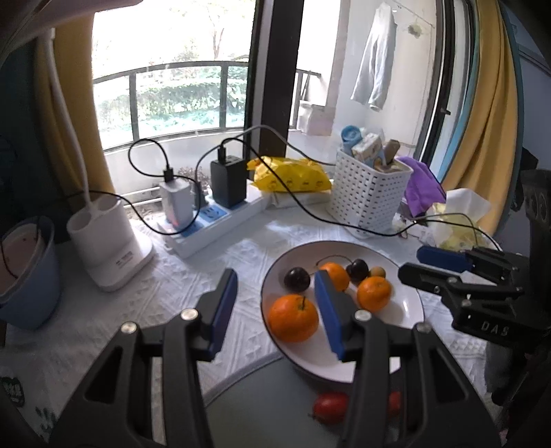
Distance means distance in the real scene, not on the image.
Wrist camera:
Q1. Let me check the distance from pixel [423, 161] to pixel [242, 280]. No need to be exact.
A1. about 985 mm

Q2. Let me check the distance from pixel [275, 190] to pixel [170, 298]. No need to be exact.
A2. about 234 mm

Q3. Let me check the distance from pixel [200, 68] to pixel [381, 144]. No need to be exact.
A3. about 368 mm

